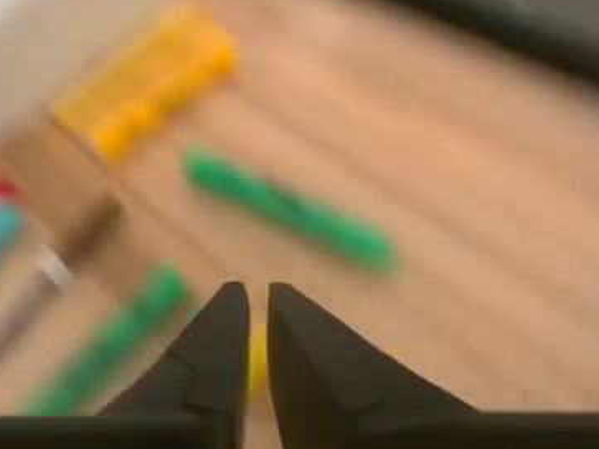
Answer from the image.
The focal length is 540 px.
viewer distance to pixel <578, 293>: 27.0 cm
pixel <523, 9> distance to camera: 35.7 cm
pixel <365, 319> depth: 26.1 cm
pixel <365, 319> ↔ pixel <558, 238> distance: 10.5 cm
pixel <245, 131> camera distance: 32.4 cm
